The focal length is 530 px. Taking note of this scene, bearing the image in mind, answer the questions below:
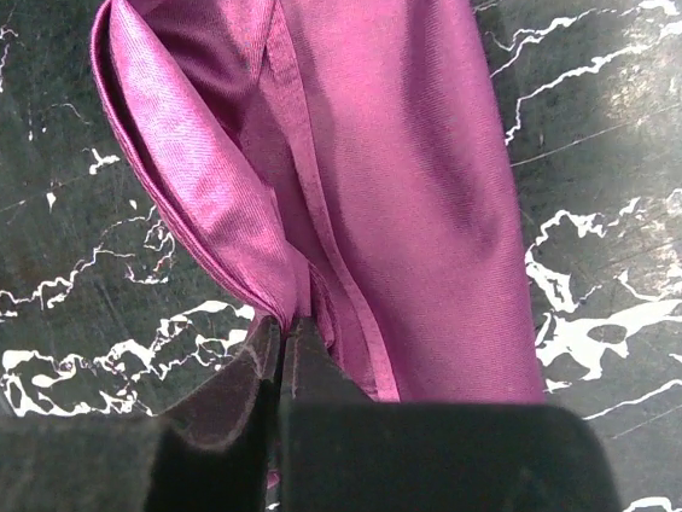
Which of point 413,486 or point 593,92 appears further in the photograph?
point 593,92

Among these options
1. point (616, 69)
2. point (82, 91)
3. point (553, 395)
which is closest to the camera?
point (616, 69)

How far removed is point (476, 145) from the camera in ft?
0.462

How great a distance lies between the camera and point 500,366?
0.155 metres

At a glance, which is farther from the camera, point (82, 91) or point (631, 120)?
point (82, 91)

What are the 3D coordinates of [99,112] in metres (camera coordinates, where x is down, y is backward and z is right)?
(-0.052, -0.186, -0.088)

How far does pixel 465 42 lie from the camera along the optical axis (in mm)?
135

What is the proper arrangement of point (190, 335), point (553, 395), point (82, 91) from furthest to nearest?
point (190, 335) > point (82, 91) > point (553, 395)

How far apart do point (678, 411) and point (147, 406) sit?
200mm

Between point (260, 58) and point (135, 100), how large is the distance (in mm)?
40

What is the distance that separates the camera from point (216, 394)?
8.8 cm

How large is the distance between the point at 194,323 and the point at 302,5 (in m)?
0.121

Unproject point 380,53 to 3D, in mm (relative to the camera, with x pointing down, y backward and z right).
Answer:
(-54, -142, 11)

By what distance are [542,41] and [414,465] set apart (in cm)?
13.0

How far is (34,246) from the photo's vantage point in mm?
221

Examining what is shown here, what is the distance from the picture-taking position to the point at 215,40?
0.150 m

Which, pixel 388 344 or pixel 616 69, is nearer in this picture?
pixel 616 69

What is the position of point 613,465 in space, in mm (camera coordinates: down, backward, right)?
(65, -163, 84)

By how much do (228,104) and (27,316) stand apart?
0.526 feet

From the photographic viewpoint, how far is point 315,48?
148mm

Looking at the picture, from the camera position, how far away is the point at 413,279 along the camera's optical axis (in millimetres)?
156

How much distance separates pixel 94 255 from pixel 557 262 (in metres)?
0.173

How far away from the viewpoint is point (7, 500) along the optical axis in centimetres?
2.9
